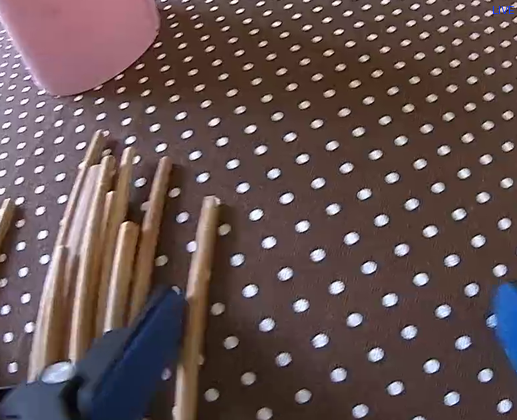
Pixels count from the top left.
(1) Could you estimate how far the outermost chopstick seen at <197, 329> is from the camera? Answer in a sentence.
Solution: It's about 12.1 cm away.
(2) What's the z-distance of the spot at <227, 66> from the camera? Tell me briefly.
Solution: 18.1 cm from the camera.
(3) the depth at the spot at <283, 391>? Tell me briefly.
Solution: Depth: 11.0 cm.
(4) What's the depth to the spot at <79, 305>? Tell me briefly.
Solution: 12.2 cm or so.
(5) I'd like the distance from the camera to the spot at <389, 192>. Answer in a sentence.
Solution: Its depth is about 13.5 cm.
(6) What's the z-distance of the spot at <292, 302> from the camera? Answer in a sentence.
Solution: The camera is 12.2 cm from the spot at <292, 302>.
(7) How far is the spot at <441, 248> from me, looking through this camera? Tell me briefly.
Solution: 12.1 cm, roughly.
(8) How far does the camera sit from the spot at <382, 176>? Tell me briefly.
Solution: About 13.8 cm from the camera.
